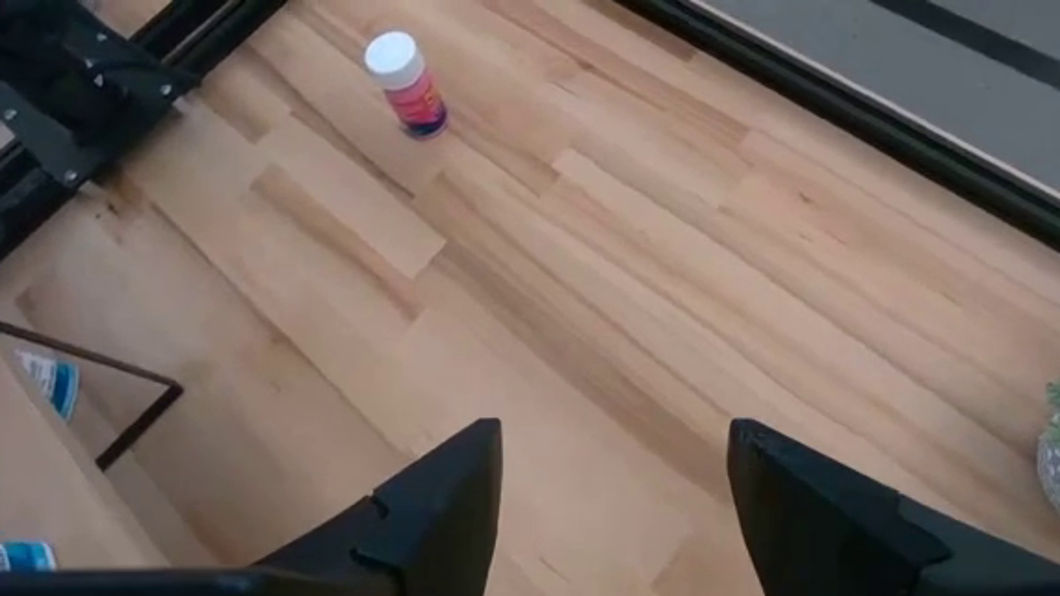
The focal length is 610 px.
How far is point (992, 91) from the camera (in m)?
1.290
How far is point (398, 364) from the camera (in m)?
0.438
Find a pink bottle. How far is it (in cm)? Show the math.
Position in the image: (394, 62)
Endpoints: (387, 95), (429, 74)
Span in pixels = sqrt((429 - 387)**2 + (95 - 74)**2) = 47 px
Actual span ~ 3.4 cm
Depth = focal length * actual span / span in pixels = 610 * 3.4 / 47 = 44.1 cm
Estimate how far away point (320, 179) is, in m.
0.500
